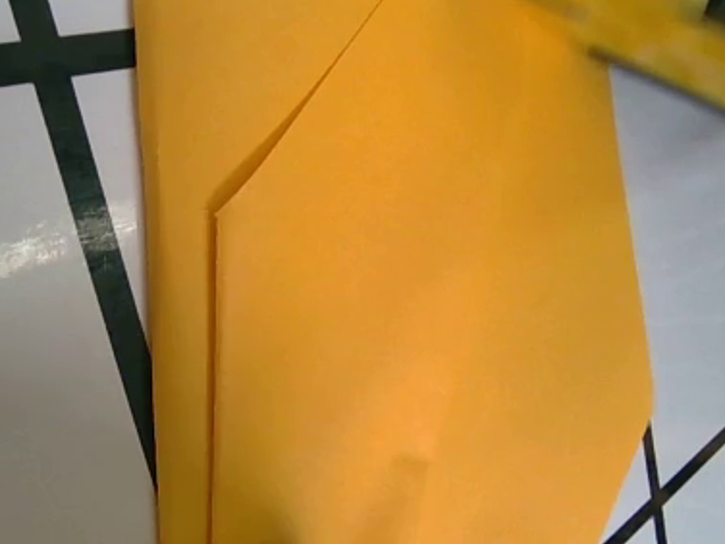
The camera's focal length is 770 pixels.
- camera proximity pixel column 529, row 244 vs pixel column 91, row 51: Pixel column 91, row 51
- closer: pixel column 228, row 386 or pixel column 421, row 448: Pixel column 228, row 386
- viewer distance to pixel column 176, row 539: 0.083 m
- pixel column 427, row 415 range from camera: 0.109 m
